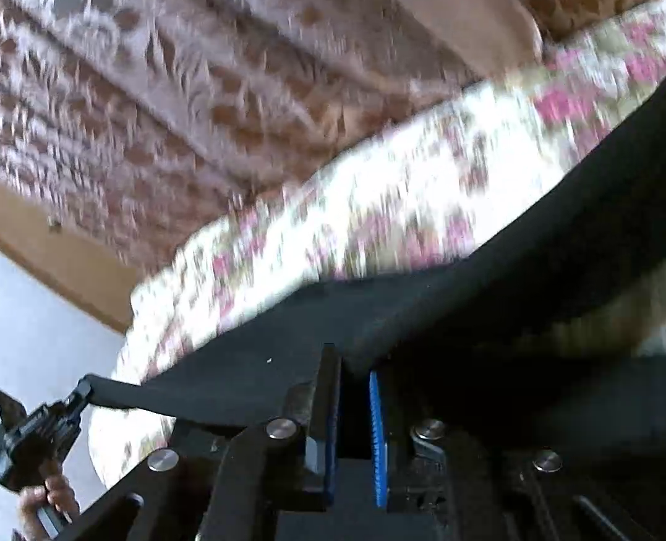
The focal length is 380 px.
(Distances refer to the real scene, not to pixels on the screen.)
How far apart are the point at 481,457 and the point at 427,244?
277mm

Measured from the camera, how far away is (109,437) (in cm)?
68.4

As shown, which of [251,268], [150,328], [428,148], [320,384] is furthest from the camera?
[150,328]

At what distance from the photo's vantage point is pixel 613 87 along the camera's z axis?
24.4 cm

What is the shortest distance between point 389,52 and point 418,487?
0.473 m

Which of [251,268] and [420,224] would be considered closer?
[420,224]

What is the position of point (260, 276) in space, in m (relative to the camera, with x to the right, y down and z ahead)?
(-0.105, 0.009, 0.548)

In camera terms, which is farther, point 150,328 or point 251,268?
point 150,328

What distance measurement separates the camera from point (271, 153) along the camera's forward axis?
0.586 meters

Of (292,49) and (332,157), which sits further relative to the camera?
(332,157)

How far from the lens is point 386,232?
38.4cm

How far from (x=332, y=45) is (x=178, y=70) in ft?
0.759

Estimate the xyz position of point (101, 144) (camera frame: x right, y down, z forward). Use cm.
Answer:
(-44.5, -23.3, 60.0)

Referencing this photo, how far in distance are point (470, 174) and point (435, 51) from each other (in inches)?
7.95

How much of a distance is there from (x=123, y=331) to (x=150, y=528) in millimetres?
2110

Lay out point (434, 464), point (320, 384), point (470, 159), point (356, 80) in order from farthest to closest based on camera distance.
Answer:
point (356, 80)
point (470, 159)
point (320, 384)
point (434, 464)

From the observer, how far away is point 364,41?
1.303 ft

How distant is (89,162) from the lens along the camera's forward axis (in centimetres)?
64.1

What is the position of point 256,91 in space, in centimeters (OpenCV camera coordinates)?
(-11.0, -25.1, 48.6)

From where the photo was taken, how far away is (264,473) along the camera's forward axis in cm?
6.7

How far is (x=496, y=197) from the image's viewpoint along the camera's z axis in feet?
0.981

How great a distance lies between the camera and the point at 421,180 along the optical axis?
15.16 inches

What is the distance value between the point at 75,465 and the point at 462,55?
6.345 ft
